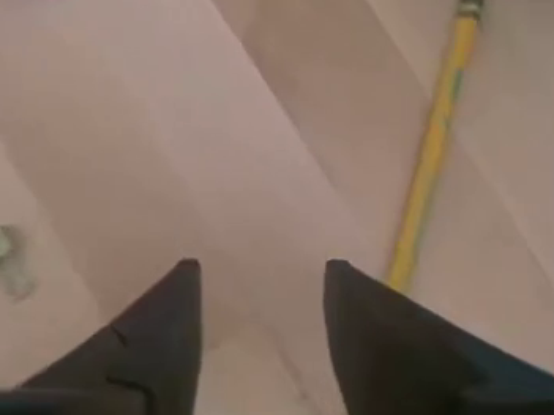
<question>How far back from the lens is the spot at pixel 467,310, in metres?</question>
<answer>0.187</answer>
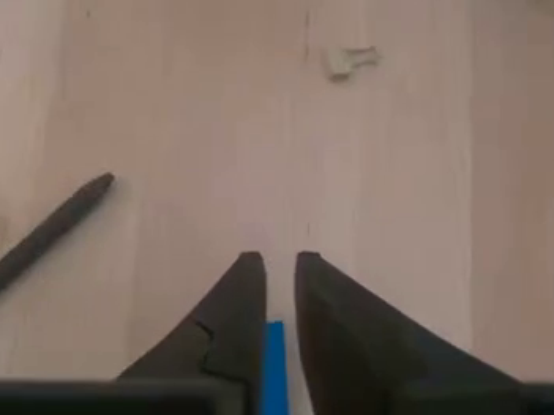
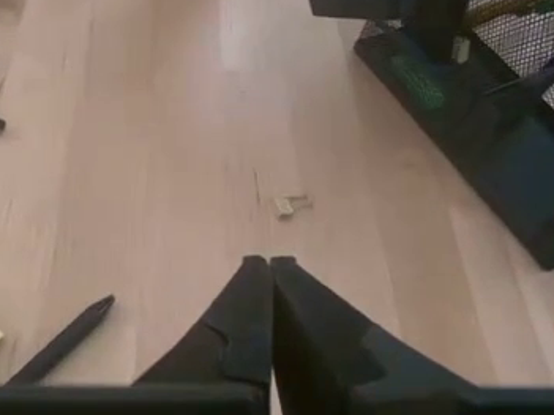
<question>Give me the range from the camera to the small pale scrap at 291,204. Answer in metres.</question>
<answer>0.315</answer>
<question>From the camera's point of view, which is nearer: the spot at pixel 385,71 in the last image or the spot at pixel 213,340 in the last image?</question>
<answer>spot at pixel 213,340 in the last image</answer>
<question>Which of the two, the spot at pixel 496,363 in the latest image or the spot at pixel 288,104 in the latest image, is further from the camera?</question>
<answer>spot at pixel 288,104 in the latest image</answer>
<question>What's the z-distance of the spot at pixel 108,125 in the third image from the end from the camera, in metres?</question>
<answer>0.181</answer>
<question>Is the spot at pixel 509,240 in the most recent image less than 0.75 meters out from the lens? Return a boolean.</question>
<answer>true</answer>
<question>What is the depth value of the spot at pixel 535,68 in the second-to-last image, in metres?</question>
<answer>0.245</answer>
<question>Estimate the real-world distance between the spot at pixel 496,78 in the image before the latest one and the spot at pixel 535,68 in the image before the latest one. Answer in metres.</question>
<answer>0.019</answer>
